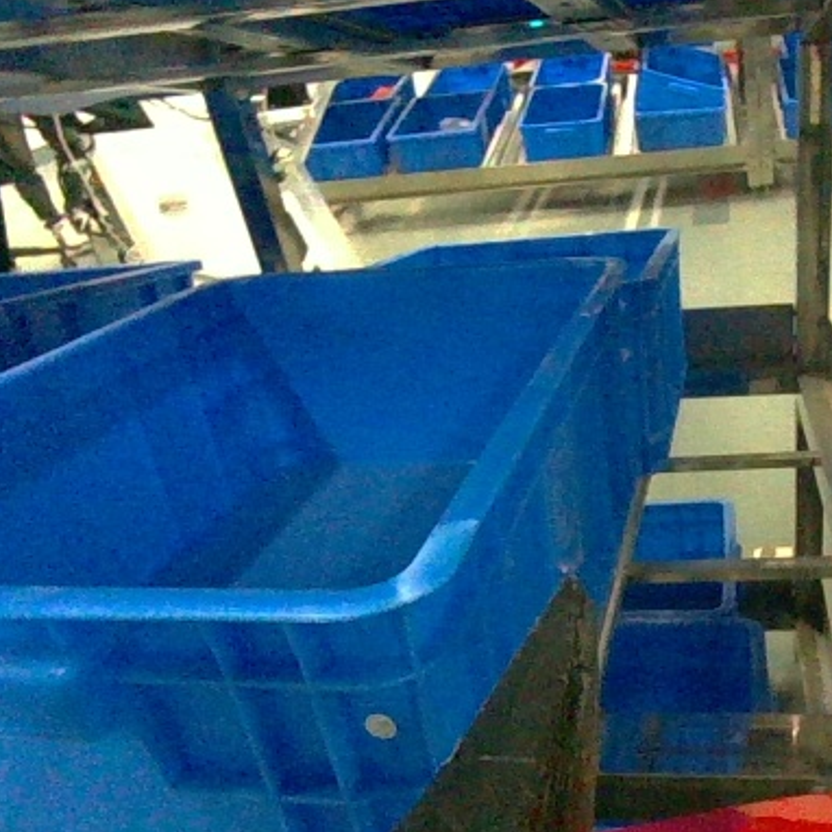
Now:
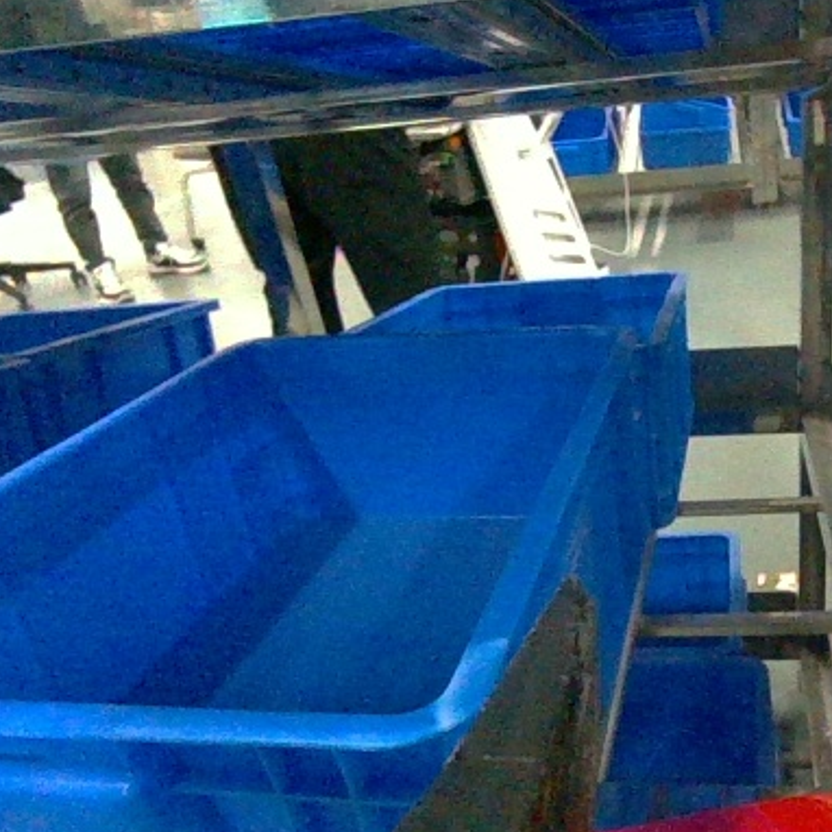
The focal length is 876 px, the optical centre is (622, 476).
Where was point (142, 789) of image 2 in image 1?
[79, 675]
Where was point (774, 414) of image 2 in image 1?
[769, 375]
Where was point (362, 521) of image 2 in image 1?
[344, 468]
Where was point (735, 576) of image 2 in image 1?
[730, 542]
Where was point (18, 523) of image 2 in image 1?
out of view
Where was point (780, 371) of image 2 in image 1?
[776, 331]
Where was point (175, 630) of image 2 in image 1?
[146, 570]
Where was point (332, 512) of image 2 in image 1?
[312, 459]
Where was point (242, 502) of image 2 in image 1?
[218, 443]
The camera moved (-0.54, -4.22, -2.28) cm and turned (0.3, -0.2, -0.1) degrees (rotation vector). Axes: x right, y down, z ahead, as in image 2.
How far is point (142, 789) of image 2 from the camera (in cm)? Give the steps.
Match in image 1: (79, 675)
Lens distortion: small
Without the rotation = (79, 675) rotated by (-0.3, 0.2, 0.1) degrees = (82, 678)
Parallax in y = 678 - 789 = -111 px
Pixels from centre = 678 - 476 = 202 px
Depth = (focal length * move down - pixels from centre * move ahead) / parallax = (876 * (-4.22) - 202 * (-2.28)) / (-111) = (-3696.72 - (-460.56)) / (-111) = -3236.16 / (-111) = 29.2 cm
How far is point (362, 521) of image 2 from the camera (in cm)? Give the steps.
Match in image 1: (344, 468)
Lens distortion: small
Without the rotation = (344, 468) rotated by (-0.3, 0.2, 0.1) degrees = (347, 472)
Parallax in y = 472 - 521 = -49 px
Pixels from centre = 472 - 476 = -4 px
Depth = (focal length * move down - pixels from centre * move ahead) / parallax = (876 * (-4.22) - (-4) * (-2.28)) / (-49) = (-3696.72 - 9.12) / (-49) = -3705.84 / (-49) = 75.6 cm
